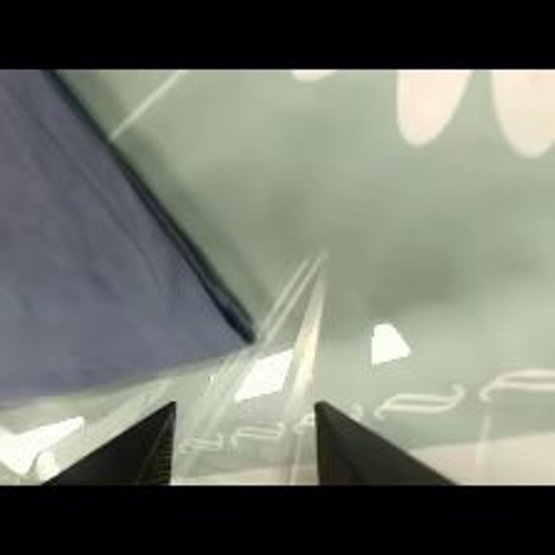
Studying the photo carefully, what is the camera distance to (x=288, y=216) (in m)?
0.167

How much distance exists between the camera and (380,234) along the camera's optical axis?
158 mm

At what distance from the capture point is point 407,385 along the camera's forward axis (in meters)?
0.192

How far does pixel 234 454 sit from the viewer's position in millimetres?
267

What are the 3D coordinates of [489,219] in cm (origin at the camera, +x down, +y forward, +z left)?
(-2.2, 14.3, -6.2)

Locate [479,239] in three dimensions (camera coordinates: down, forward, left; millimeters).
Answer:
(-18, 147, -62)

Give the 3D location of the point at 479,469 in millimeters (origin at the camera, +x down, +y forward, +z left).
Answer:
(58, 204, -85)

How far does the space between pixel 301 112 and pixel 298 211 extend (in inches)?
1.16

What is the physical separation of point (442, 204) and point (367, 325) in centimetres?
5.0

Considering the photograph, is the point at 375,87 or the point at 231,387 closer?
the point at 375,87

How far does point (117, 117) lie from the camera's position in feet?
0.558

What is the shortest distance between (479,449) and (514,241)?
86 millimetres

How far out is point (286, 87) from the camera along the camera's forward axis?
143 mm

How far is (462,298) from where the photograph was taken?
0.161 metres

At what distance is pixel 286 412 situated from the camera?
9.02 inches

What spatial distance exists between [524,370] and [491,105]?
0.081 metres

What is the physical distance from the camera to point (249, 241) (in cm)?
18.0

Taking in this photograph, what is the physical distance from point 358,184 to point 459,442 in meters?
0.104

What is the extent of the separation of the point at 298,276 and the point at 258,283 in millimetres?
15

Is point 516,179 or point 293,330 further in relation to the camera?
point 293,330
